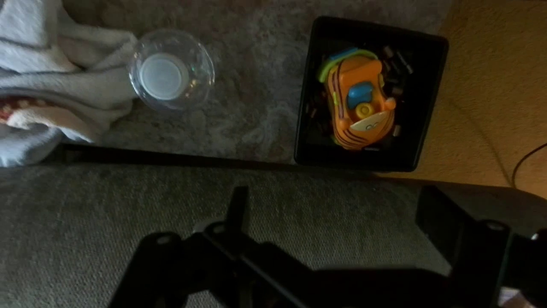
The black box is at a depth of 0.42 m.
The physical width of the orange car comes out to 0.06 m.
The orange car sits 0.36 m from the camera.
